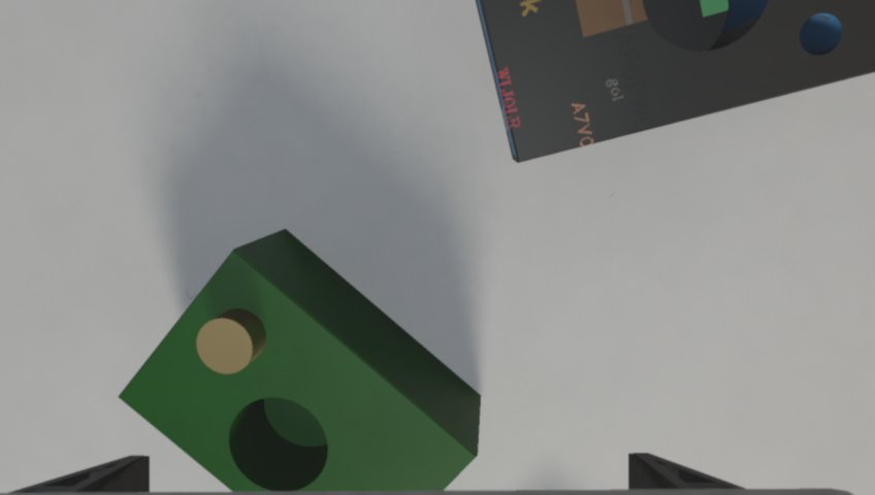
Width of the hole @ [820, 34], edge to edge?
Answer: approx. 9mm
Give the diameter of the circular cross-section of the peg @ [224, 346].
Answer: approx. 15mm
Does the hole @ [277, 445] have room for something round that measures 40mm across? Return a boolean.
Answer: false
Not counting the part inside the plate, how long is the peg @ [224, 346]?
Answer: approx. 9mm
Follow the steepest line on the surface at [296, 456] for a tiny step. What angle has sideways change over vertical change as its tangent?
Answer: approx. 0 degrees
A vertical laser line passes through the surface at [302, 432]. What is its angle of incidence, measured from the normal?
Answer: approx. 0 degrees
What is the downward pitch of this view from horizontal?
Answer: approx. 79 degrees
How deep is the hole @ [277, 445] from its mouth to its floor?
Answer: approx. 25mm
